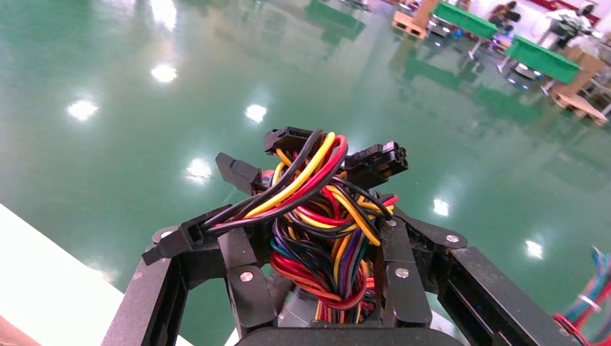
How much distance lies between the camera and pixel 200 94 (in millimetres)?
2002

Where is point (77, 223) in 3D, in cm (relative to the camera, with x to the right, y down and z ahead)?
(-87.0, 19.2, 120.4)

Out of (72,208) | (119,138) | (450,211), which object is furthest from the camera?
(450,211)

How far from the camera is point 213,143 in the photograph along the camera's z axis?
1721mm

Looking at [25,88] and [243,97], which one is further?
[243,97]

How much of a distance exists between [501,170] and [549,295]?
1.095 m

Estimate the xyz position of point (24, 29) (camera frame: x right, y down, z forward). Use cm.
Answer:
(-171.6, -87.5, 195.1)

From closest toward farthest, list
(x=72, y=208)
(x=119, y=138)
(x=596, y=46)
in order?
(x=72, y=208)
(x=119, y=138)
(x=596, y=46)

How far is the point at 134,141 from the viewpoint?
1570mm

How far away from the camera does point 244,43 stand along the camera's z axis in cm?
269.3

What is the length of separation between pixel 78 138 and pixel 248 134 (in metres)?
0.827

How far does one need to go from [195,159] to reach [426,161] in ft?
5.283

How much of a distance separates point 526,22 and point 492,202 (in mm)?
4886

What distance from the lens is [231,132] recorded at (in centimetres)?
183.1

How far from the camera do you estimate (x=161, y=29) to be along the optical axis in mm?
2436

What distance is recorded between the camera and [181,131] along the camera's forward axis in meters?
1.717

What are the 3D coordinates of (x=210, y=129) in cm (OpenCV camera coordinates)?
(-53.1, -24.2, 179.3)

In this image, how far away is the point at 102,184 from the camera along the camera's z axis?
4.422 ft

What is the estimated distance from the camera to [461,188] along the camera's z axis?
7.304 ft

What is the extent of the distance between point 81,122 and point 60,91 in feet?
0.947

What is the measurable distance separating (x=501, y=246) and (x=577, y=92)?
14.548ft

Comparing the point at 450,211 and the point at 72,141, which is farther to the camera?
the point at 450,211

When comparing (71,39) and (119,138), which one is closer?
(119,138)
